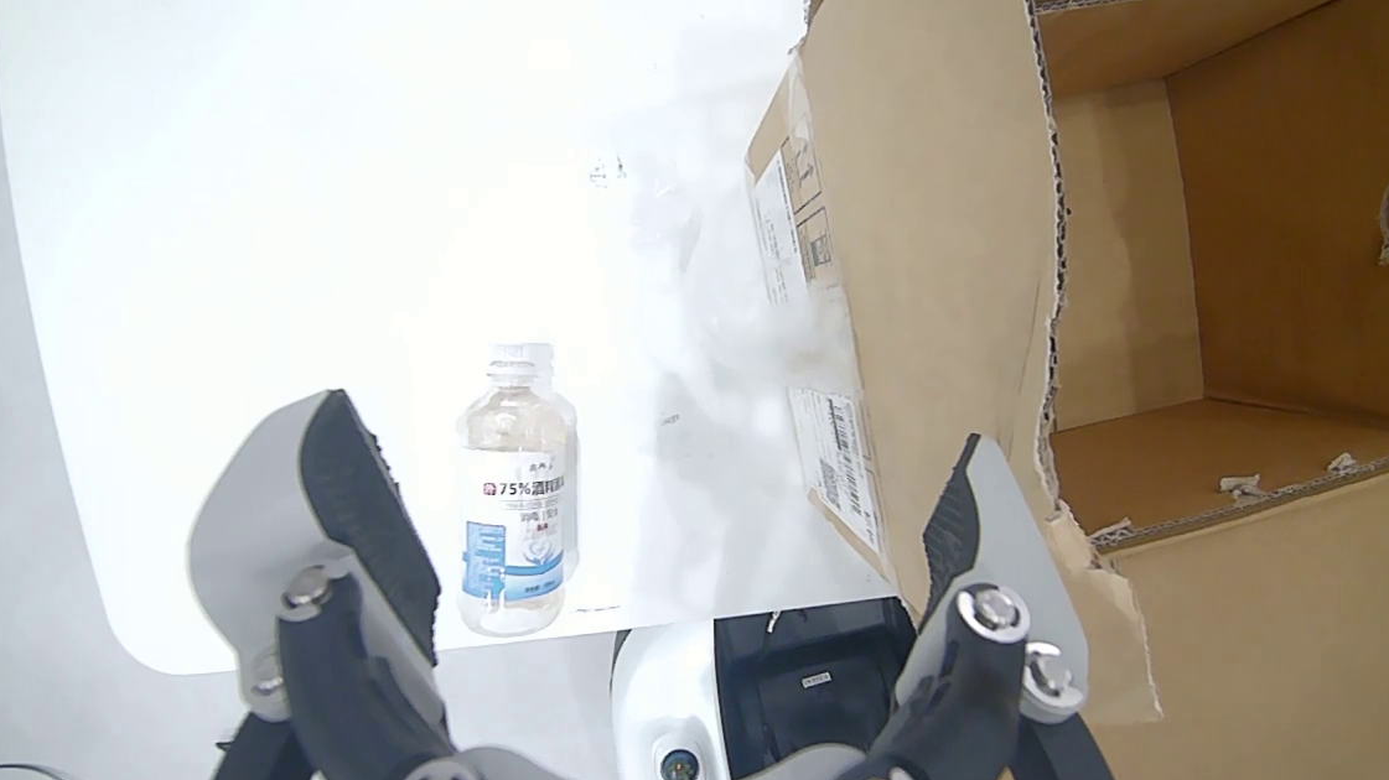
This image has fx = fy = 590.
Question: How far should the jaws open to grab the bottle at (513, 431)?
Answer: Something like 0.059 m.

